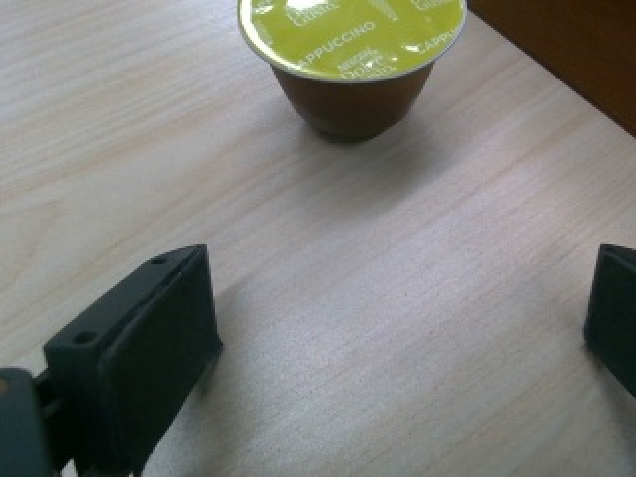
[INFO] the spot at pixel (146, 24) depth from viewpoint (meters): 0.161
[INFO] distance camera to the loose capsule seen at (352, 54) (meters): 0.094
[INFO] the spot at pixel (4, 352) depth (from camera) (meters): 0.108
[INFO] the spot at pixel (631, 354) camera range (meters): 0.073
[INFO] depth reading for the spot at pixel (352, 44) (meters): 0.095
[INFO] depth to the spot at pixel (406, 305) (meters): 0.105
